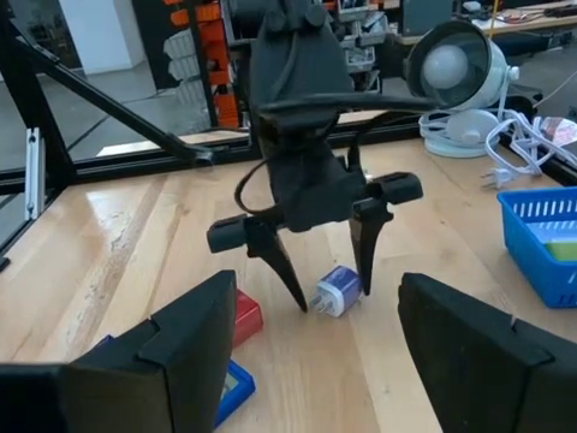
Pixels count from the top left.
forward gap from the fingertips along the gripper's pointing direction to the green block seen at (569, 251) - 0.187 m
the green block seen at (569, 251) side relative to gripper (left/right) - right
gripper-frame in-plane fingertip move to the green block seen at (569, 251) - right: 0.225 m, down: 0.082 m
